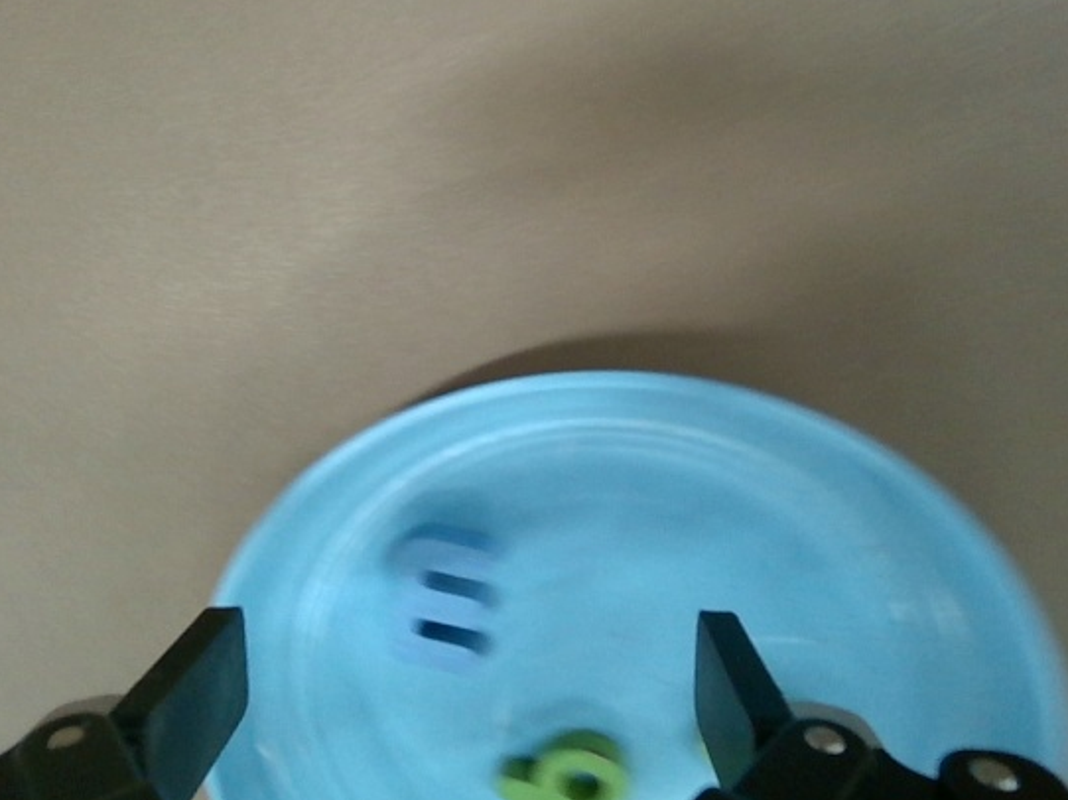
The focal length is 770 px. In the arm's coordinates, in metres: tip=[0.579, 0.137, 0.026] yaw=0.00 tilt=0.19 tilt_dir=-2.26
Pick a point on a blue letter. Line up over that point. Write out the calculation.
Blue letter: at (450, 594)
Spot straight below the gripper: (490, 589)
Error right in the picture ~ -0.009 m
Error up in the picture ~ 0.001 m
Picture right, in the arm's axes = (cos(yaw), sin(yaw)) = (cos(0.00), sin(0.00)) = (1.000, 0.000)
Picture up, in the arm's axes = (-sin(yaw), cos(yaw)) = (0.000, 1.000)
Move = error right * picture right + error up * picture up = -0.009 * (1.000, 0.000) + 0.001 * (0.000, 1.000) = (-0.009, 0.001) m
New position = tip + move = (0.579, 0.137) + (-0.009, 0.001) = (0.570, 0.138) m
Length of the move = sqrt((-0.009)**2 + 0.001**2) = 0.009 m
Lined up to begin with (within 0.02 m)? 0.009 < 0.02, so yes
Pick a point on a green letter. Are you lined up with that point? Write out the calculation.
Green letter: at (566, 775)
Spot straight below the gripper: (490, 589)
Error right in the picture ~ 0.019 m
Error up in the picture ~ -0.052 m
Picture right, in the arm's axes = (cos(yaw), sin(yaw)) = (cos(0.00), sin(0.00)) = (1.000, 0.000)
Picture up, in the arm's axes = (-sin(yaw), cos(yaw)) = (0.000, 1.000)
Move = error right * picture right + error up * picture up = 0.019 * (1.000, 0.000) + (-0.052) * (0.000, 1.000) = (0.019, -0.052) m
New position = tip + move = (0.579, 0.137) + (0.019, -0.052) = (0.598, 0.085) m
Length of the move = sqrt(0.019**2 + (-0.052)**2) = 0.055 m
Lined up (within 0.02 m)? 0.055 >= 0.02, so no
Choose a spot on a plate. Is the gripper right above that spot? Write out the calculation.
Plate: at (789, 536)
Spot straight below the gripper: (490, 589)
Error right in the picture ~ 0.071 m
Error up in the picture ~ 0.017 m
Picture right, in the arm's axes = (cos(yaw), sin(yaw)) = (cos(0.00), sin(0.00)) = (1.000, 0.000)
Picture up, in the arm's axes = (-sin(yaw), cos(yaw)) = (0.000, 1.000)
Move = error right * picture right + error up * picture up = 0.071 * (1.000, 0.000) + 0.017 * (0.000, 1.000) = (0.071, 0.017) m
New position = tip + move = (0.579, 0.137) + (0.071, 0.017) = (0.650, 0.154) m
Length of the move = sqrt(0.071**2 + 0.017**2) = 0.073 m
Lined up (within 0.02 m)? 0.073 >= 0.02, so no
